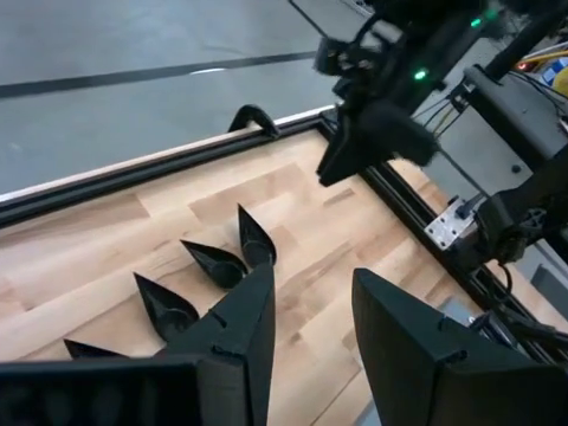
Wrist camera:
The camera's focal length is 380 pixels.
Camera-to-pixel (26,150) range in millimetres?
=> Approx. 1409 millimetres
Depth estimate for pixel (147,86), please. In millimetres, please.
=> Approx. 1860 millimetres
What's the depth to pixel (360,204) in millimetres?
=> Approx. 672 millimetres
farther from camera: pixel (303,130) or pixel (516,105)?
=> Pixel (516,105)
